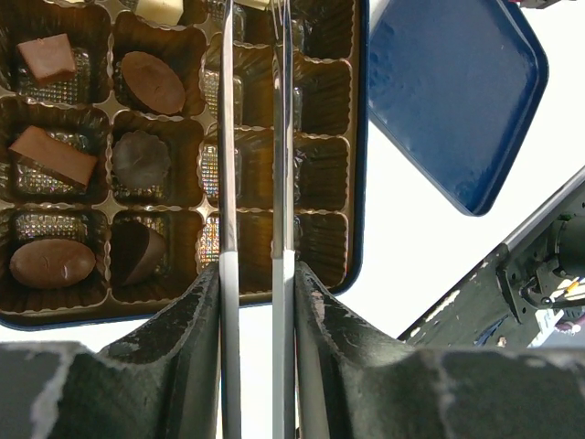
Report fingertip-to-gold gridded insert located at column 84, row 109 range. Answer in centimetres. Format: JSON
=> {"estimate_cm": 10}
